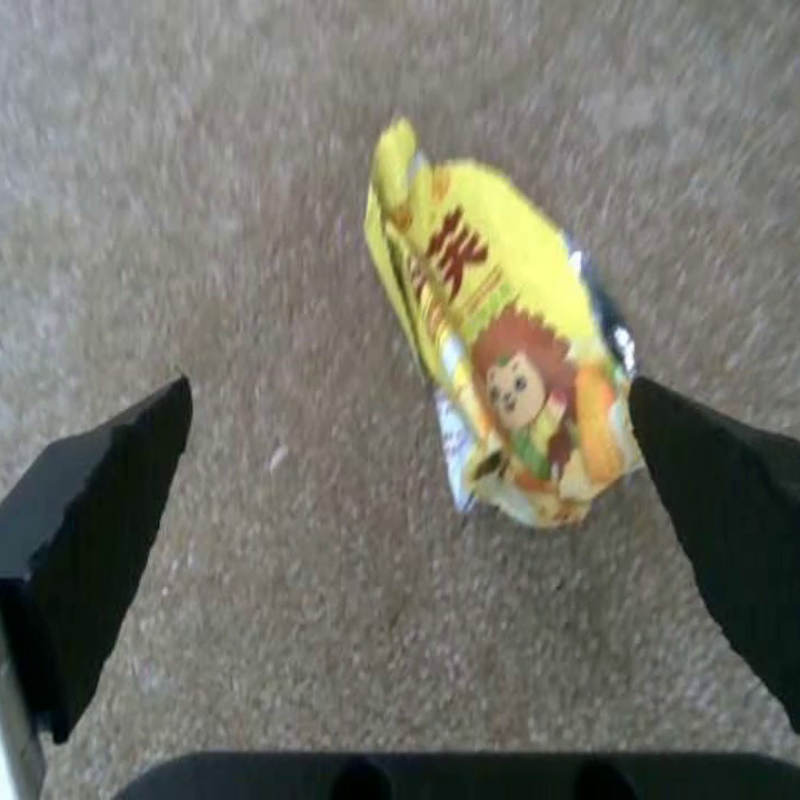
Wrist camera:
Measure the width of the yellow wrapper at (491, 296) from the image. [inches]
2.2 in
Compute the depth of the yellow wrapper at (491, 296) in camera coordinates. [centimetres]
16.5 cm
